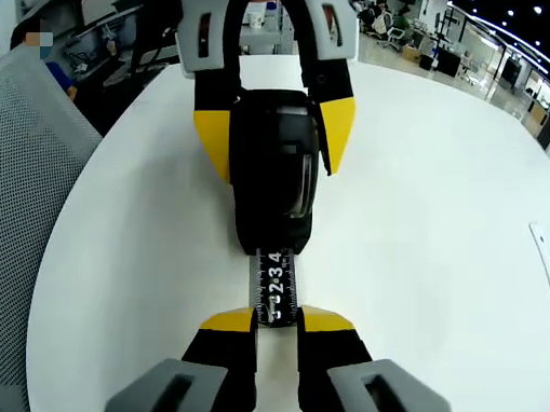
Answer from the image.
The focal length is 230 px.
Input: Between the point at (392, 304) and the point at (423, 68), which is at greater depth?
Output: The point at (423, 68).
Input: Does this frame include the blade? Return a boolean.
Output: True
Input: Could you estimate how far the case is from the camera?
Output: 11.0 cm.
